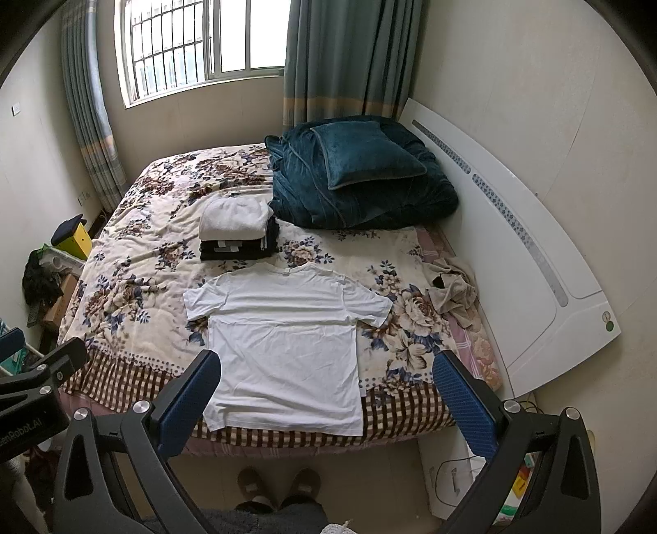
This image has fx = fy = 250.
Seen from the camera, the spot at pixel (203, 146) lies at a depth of 143.9 cm.
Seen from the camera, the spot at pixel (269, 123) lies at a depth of 139.9 cm.
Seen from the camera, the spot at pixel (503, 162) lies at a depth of 64.2 cm.
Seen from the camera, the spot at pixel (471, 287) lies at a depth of 74.3 cm.
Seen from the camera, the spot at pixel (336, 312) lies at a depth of 71.3 cm.
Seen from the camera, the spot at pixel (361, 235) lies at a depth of 92.7 cm.
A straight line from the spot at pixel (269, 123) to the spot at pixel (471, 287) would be 150.8 cm long.
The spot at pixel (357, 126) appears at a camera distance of 101.6 cm.
